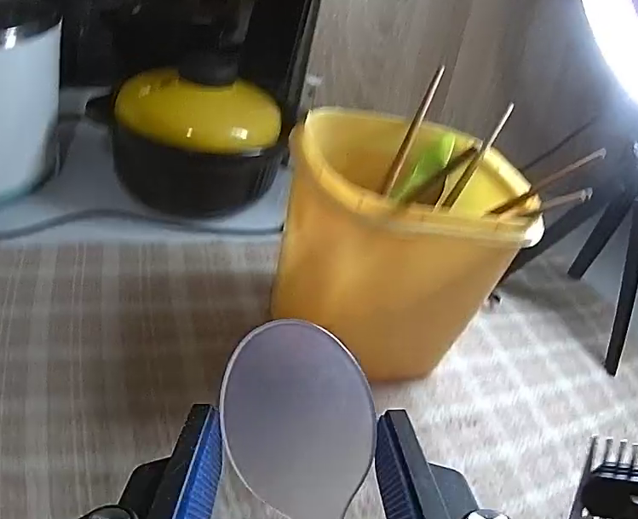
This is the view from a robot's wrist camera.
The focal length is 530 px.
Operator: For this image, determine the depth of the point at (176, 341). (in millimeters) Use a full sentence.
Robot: The point at (176, 341) lies at roughly 327 mm from the camera.
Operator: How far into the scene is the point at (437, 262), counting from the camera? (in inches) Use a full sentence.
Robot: The depth of the point at (437, 262) is 10.7 in.
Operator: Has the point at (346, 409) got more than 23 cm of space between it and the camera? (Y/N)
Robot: N
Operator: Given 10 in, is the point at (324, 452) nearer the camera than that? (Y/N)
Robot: Y
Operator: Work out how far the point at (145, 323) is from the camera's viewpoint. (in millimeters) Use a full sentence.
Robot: The depth of the point at (145, 323) is 331 mm.
